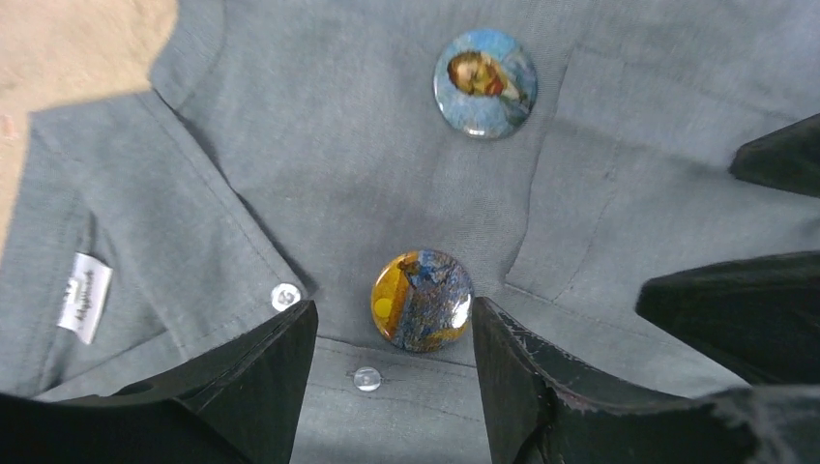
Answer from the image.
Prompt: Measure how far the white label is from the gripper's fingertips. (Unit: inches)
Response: 5.3

